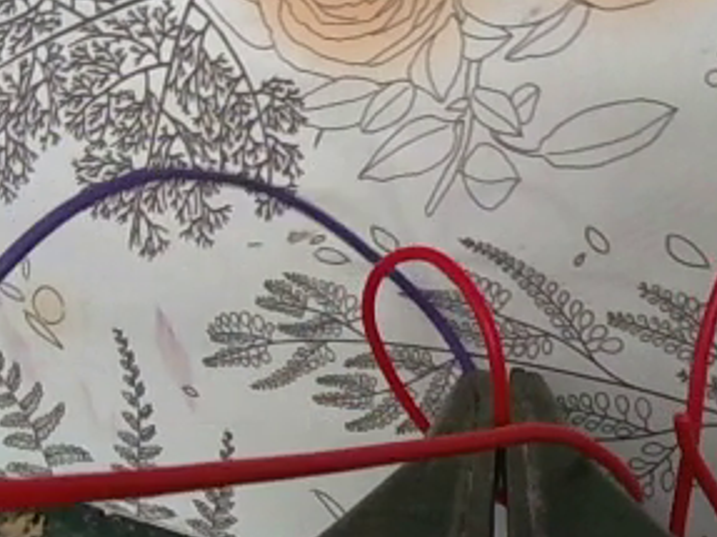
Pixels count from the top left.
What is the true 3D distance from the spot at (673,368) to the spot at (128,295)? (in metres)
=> 0.098 meters.
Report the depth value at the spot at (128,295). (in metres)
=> 0.184 meters.
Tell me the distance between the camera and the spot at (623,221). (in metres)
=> 0.138 meters.
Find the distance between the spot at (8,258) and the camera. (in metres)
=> 0.195 meters.
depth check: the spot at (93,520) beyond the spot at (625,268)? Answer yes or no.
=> Yes.
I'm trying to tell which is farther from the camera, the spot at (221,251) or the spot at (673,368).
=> The spot at (221,251).
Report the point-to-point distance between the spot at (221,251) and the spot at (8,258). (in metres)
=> 0.048 meters.
